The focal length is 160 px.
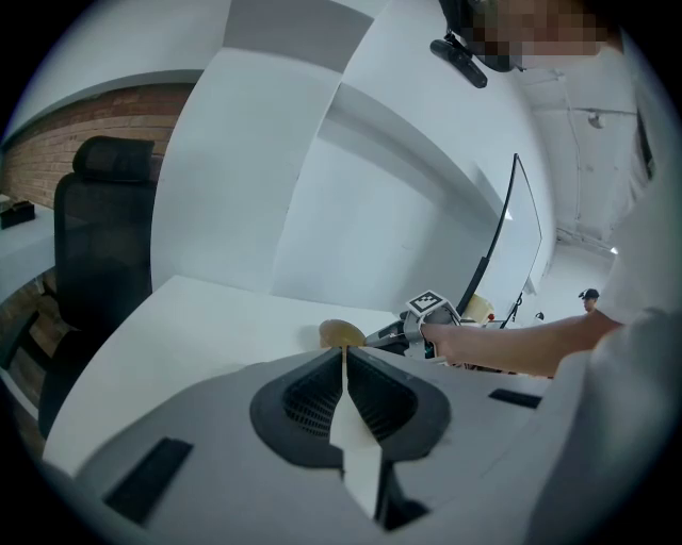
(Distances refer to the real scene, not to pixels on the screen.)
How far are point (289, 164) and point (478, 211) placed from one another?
1.191 m

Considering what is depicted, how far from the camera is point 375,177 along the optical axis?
0.630 m

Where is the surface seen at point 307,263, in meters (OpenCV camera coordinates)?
(-0.147, -0.023, 0.677)

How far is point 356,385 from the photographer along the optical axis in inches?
3.62

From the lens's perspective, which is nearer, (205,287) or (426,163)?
(205,287)

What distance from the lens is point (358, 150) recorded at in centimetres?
57.0

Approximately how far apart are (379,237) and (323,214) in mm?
285

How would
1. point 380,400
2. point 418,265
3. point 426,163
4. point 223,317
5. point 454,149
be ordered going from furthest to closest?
point 418,265
point 426,163
point 454,149
point 223,317
point 380,400

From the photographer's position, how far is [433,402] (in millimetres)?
44

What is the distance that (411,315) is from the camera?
0.274m

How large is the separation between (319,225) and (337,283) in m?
0.284

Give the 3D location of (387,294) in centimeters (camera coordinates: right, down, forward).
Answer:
(25.3, 14.2, 87.5)

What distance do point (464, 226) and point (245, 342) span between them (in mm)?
1239

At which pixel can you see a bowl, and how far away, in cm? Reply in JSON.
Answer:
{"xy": [338, 333], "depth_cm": 35.9}

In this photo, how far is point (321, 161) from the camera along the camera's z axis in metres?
0.549

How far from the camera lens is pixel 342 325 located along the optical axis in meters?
0.372

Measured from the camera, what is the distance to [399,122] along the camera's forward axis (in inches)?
17.34

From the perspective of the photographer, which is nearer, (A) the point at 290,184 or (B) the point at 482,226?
(A) the point at 290,184
